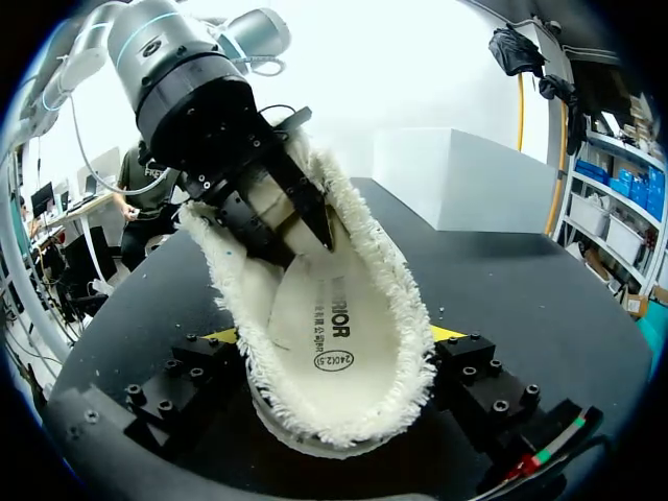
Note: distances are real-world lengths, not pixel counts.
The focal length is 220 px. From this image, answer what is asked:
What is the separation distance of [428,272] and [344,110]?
1.34 metres

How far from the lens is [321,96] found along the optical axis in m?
1.14

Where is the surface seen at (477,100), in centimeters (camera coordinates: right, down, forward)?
(106.3, -110.6, 110.7)

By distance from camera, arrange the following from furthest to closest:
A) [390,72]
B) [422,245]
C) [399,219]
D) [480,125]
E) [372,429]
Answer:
[480,125] > [390,72] > [399,219] > [422,245] > [372,429]

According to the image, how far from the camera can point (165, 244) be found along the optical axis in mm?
230

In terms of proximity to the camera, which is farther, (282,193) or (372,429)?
(282,193)

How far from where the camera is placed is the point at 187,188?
132 mm

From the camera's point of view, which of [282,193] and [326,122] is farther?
[326,122]

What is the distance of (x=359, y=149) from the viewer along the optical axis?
1.32 metres

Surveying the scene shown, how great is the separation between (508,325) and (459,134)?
0.739ft

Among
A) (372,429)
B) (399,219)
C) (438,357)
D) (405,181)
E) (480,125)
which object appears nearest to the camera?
(372,429)

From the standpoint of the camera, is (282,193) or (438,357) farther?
(282,193)

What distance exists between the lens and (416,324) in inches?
3.25

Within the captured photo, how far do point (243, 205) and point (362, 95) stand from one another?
1384mm

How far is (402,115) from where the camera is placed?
120.7 cm

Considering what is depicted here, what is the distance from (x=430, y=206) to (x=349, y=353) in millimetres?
267

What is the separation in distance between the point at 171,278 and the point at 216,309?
79 mm

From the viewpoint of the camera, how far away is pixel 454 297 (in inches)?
6.22

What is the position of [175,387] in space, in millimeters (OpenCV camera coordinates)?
(-52, 45, 46)

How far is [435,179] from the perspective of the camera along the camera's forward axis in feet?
0.89

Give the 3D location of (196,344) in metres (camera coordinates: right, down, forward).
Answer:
(-0.055, 0.038, 0.068)

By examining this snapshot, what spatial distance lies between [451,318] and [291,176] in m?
0.16

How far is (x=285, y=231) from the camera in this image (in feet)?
0.54
